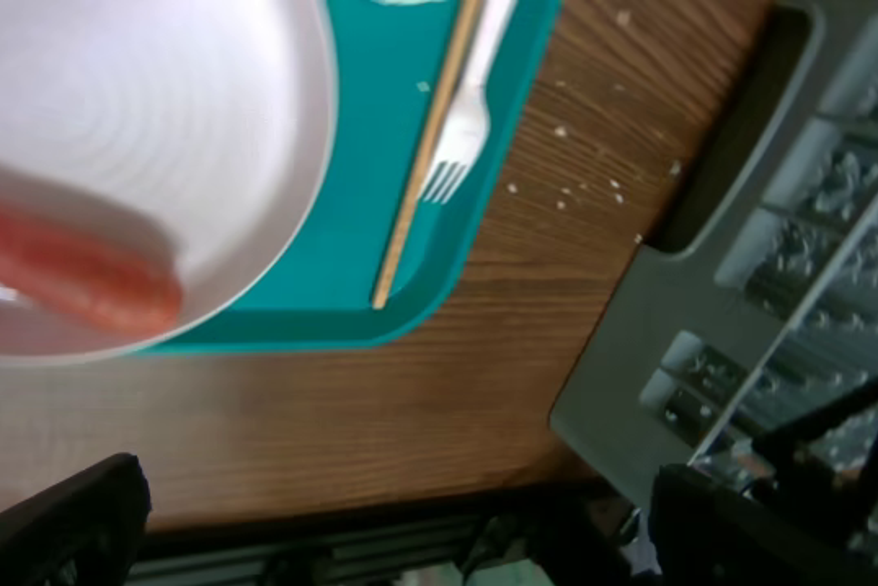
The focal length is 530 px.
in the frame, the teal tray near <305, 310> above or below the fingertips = above
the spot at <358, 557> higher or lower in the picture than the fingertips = lower
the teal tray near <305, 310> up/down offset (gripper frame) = down by 5 centimetres
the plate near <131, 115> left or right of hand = left
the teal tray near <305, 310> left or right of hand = left
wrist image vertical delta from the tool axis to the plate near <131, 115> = up by 5 centimetres
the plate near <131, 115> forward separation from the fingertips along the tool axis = 12 centimetres
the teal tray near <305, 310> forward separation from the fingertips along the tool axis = 16 centimetres
